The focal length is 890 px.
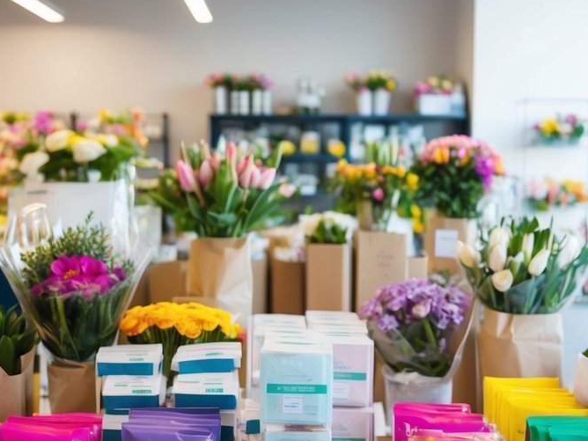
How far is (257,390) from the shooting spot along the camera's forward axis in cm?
205

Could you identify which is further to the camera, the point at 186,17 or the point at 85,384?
the point at 186,17

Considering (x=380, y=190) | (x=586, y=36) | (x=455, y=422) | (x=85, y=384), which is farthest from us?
(x=586, y=36)

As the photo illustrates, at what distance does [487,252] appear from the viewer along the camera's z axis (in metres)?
2.40

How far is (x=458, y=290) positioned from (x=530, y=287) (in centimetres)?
20

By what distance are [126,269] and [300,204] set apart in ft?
21.5

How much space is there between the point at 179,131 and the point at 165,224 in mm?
1204

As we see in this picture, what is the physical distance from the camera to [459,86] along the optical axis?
807 centimetres

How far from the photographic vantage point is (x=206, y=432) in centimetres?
165

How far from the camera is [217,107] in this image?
8417mm

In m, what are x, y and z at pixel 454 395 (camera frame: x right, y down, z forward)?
(0.52, 0.57, 2.88)

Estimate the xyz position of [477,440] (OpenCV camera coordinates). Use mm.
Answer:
(344, 412, 1660)

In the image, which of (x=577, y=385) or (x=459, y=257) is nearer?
(x=577, y=385)

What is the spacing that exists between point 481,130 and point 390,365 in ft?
18.8

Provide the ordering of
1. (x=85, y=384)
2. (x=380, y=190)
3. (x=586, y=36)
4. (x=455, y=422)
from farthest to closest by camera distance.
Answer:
(x=586, y=36)
(x=380, y=190)
(x=85, y=384)
(x=455, y=422)

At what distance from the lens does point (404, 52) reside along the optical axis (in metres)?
8.92

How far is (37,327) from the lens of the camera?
2.11 m

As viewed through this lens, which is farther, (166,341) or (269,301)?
(269,301)

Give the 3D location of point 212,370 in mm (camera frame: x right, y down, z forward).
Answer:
(-178, 327, 1929)

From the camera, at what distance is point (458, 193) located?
382 centimetres

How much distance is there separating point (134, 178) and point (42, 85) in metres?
4.63

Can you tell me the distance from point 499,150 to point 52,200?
4.99m

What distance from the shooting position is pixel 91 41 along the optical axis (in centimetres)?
894
